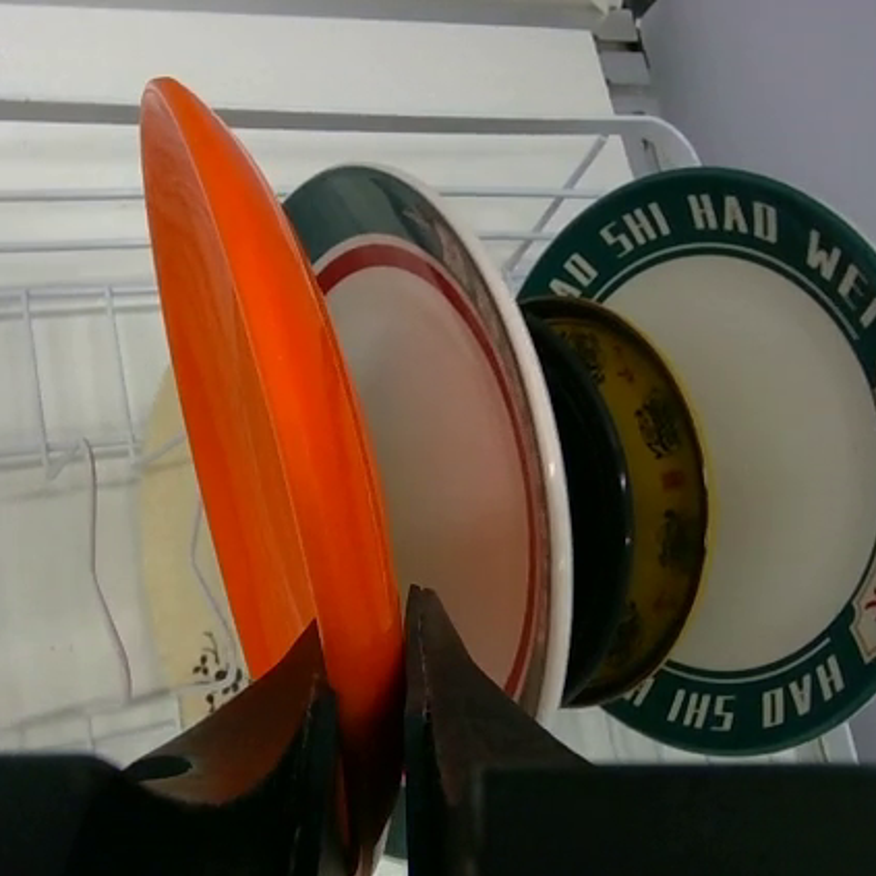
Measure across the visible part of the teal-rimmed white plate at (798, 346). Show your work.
True size ≈ 17.9 cm
Edges: (698, 167), (817, 733)
Size in pixels = sqrt((817 - 698)^2 + (733 - 167)^2) = 578 px
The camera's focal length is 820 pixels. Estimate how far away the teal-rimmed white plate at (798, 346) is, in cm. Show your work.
Depth = focal length * true size / size in pixels = 820 * 17.9 / 578 = 25.4 cm
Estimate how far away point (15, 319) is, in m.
0.33
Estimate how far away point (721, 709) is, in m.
0.28
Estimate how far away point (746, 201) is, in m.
0.25
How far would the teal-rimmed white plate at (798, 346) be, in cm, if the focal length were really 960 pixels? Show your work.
Depth = focal length * true size / size in pixels = 960 * 17.9 / 578 = 29.7 cm
